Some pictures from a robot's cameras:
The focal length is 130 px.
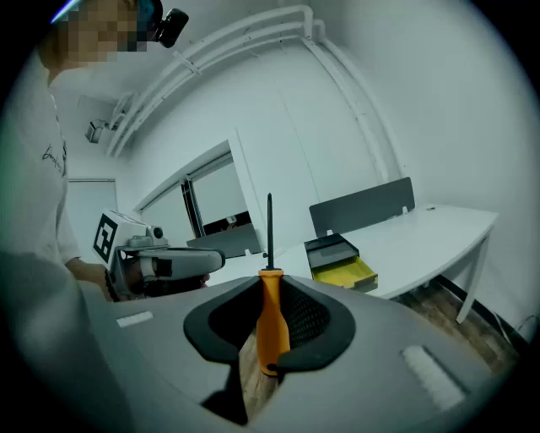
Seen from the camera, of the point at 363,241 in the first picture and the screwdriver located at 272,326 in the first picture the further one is the point at 363,241 in the first picture.
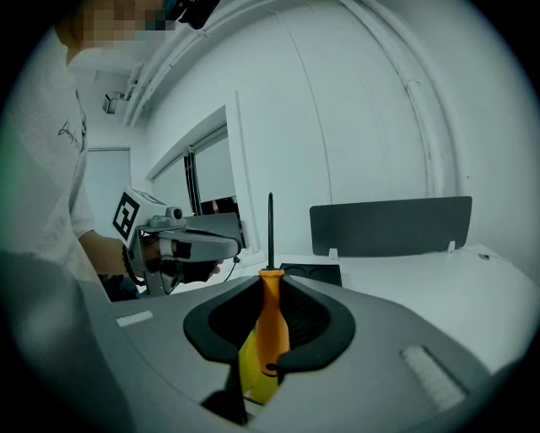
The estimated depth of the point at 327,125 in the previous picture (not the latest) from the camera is 849 mm.
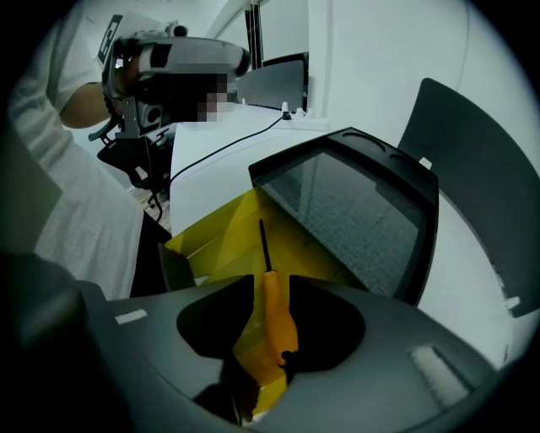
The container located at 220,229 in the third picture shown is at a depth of 172 mm.
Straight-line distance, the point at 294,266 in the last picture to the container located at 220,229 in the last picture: 112 mm.
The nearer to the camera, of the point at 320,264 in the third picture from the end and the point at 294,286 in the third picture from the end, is the point at 294,286 in the third picture from the end.
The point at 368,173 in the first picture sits 818 mm from the camera.
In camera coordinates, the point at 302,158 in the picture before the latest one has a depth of 619 mm.
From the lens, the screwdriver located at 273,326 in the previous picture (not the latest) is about 102 mm away.
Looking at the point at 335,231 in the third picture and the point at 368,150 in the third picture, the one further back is the point at 368,150 in the third picture.
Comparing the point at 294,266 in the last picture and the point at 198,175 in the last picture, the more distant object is the point at 198,175 in the last picture.
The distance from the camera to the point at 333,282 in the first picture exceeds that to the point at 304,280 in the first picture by 313 mm.
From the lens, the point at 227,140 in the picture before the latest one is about 1021 mm away.
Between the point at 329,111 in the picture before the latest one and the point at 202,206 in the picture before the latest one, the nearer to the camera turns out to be the point at 329,111 in the picture before the latest one.
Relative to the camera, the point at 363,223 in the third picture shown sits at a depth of 109 mm.
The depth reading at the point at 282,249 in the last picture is 162 mm.
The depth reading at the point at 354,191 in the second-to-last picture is 542 mm.
